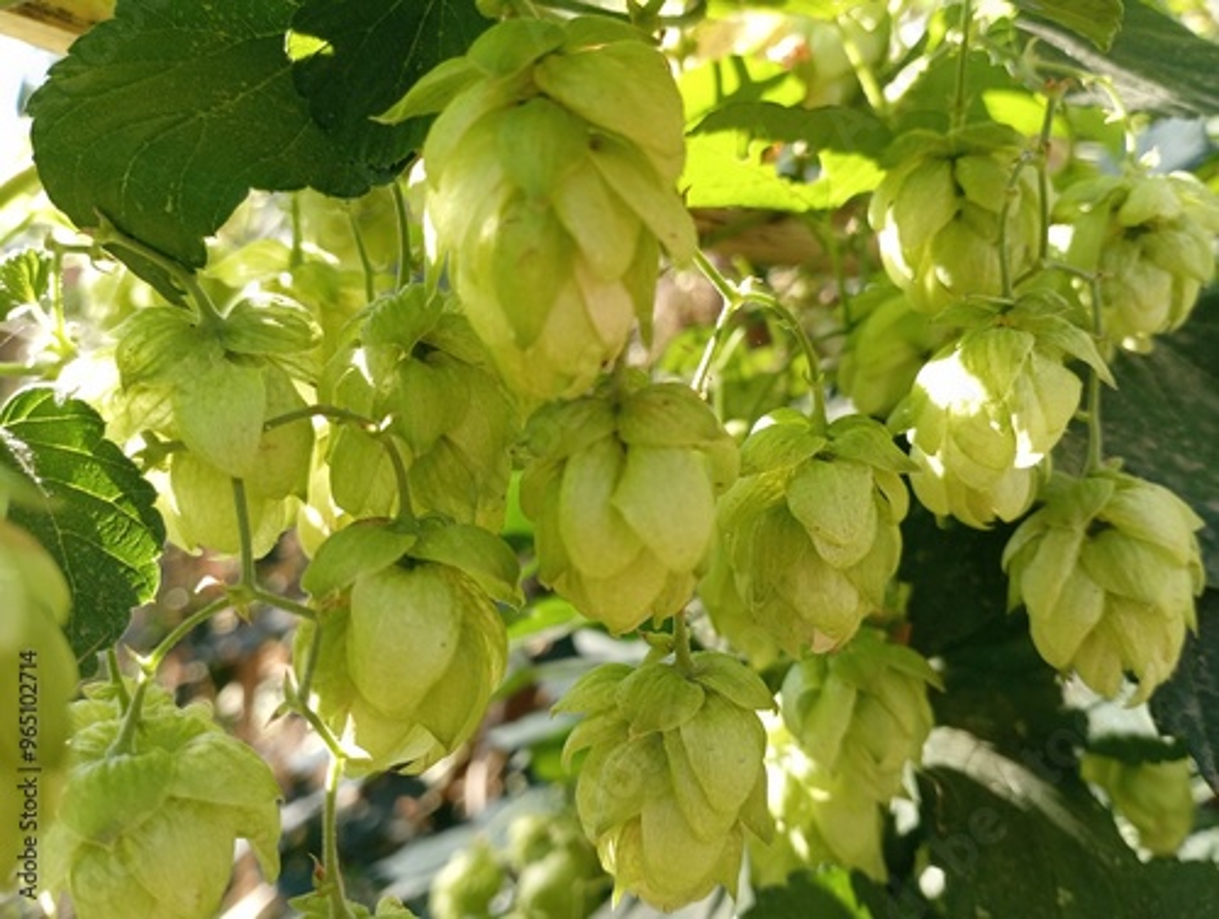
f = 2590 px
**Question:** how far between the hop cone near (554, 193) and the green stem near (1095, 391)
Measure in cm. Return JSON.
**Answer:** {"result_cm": 13.5}

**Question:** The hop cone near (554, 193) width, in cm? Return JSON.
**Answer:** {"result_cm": 3.0}

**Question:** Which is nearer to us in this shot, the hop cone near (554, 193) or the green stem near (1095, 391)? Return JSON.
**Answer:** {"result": "hop cone"}

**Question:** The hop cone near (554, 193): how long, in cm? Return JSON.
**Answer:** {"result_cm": 4.5}

